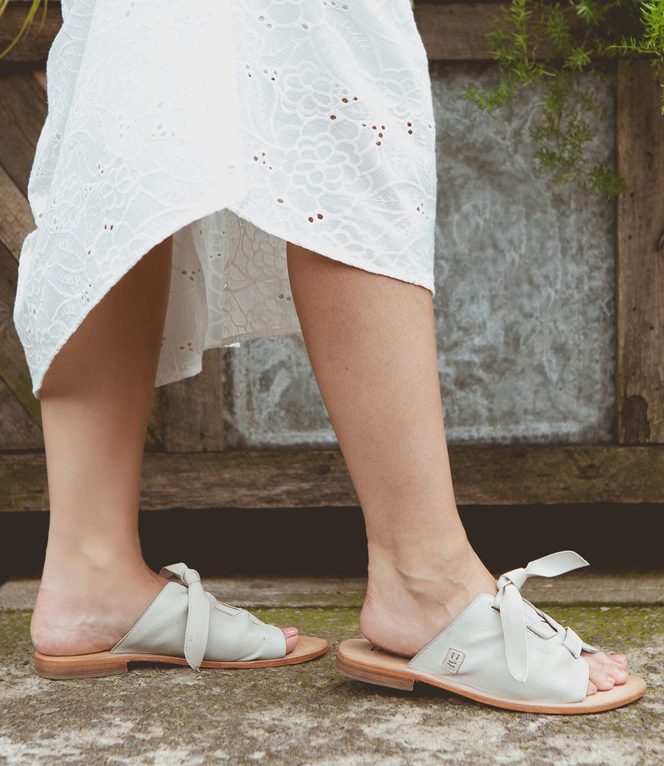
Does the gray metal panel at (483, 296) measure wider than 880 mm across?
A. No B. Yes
A. No

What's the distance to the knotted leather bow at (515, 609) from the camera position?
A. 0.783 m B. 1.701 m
A. 0.783 m

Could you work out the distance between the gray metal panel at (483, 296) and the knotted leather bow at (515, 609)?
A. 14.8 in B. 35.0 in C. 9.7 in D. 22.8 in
D. 22.8 in

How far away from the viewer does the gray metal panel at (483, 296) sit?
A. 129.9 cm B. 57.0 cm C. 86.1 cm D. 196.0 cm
A. 129.9 cm

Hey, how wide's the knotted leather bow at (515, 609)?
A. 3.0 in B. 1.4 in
A. 3.0 in

